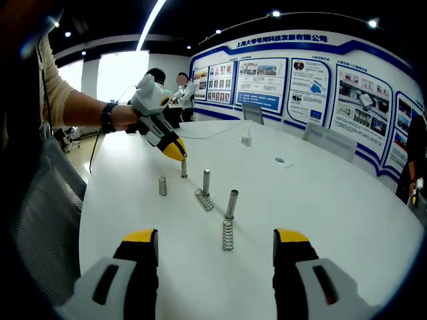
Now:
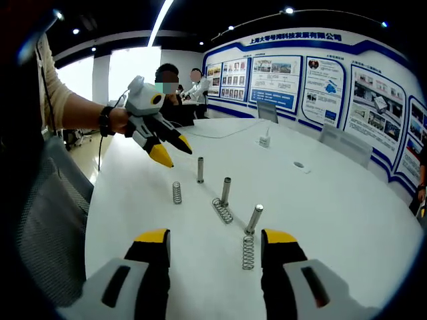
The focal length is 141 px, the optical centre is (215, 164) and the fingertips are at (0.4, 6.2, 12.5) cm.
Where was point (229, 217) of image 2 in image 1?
[209, 205]
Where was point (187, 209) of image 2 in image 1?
[172, 200]
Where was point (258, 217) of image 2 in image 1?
[235, 202]
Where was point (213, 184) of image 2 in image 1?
[196, 178]
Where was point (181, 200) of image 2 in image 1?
[166, 192]
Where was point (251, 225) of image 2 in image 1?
[230, 211]
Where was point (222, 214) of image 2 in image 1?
[203, 203]
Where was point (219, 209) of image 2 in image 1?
[201, 198]
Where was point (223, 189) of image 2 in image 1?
[204, 180]
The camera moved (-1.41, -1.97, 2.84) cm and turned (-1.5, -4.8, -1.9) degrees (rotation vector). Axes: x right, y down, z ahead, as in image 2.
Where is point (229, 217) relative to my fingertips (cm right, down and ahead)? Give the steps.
In image 1: (209, 205)
Lens distortion: too large to triangulate
Estimated depth ≈ 22.5 cm
Right of the camera ≈ 2.3 cm
Down from the camera ≈ 8.9 cm
From the fingertips = (right, down, depth) - fingertips = (2.3, 8.9, 22.5) - (0.4, 6.2, 12.5) = (1.9, 2.7, 10.0) cm
Between the fingers? no
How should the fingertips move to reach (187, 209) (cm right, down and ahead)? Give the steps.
In image 1: (172, 200)
Lens distortion: small
Without the rotation = (172, 200) rotated by (1.5, 4.8, 1.9) degrees = (184, 194)
Shift in y = 194 - 209 = -15 px
Pixels from centre = 194 - 164 = 30 px
Depth = (focal length · move down - pixels from centre · move ahead) / shift = (141 · (-1.97) - 30 · 2.84) / (-15) = (-277.77 - 85.2) / (-15) = -362.97 / (-15) = 24.2 cm
Right of the camera ≈ -5.2 cm
Down from the camera ≈ 8.1 cm
From the fingertips = (right, down, depth) - fingertips = (-5.2, 8.1, 24.2) - (0.4, 6.2, 12.5) = (-5.6, 1.9, 11.7) cm
Between the fingers? no
